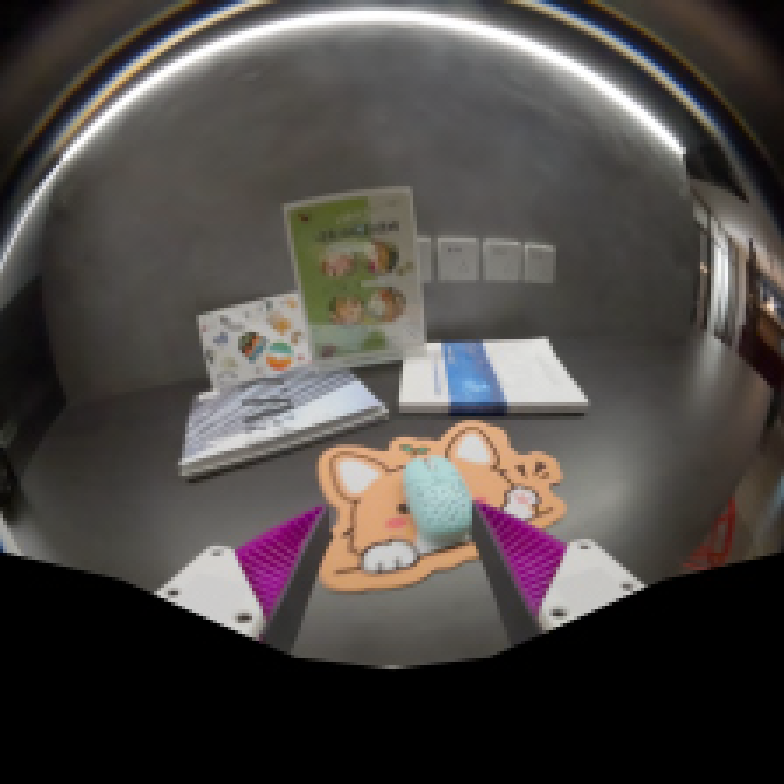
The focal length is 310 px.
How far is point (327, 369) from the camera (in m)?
0.564
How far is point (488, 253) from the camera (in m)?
0.575
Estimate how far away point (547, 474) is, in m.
0.316
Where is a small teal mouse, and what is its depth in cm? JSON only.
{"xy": [439, 502], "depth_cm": 26.0}
